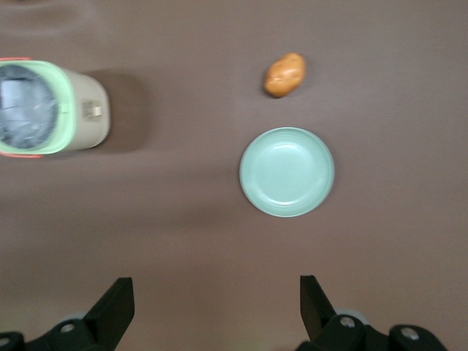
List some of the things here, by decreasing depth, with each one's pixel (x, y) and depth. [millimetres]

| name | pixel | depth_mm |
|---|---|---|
| light green plate | [285, 172] | 630 |
| brown potato | [284, 76] | 560 |

